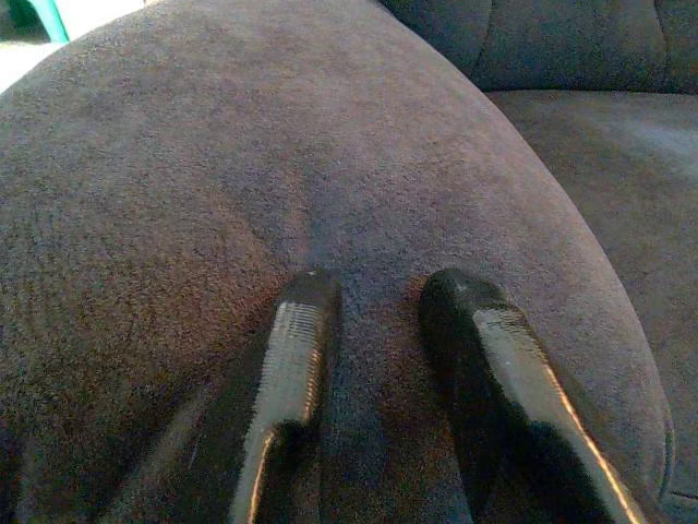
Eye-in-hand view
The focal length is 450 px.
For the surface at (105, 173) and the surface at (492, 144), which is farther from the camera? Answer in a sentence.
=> That would be the surface at (492, 144).
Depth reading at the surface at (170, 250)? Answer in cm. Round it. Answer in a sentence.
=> I'd say 9 cm.
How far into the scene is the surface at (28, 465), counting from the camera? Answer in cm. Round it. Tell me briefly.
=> Approximately 8 cm.
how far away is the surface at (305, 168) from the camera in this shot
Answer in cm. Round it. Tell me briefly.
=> Depth: 12 cm.
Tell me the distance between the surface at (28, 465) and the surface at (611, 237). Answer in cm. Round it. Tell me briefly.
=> About 32 cm, straight-line.
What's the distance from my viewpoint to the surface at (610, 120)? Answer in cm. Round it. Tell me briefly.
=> Somewhere near 43 cm.
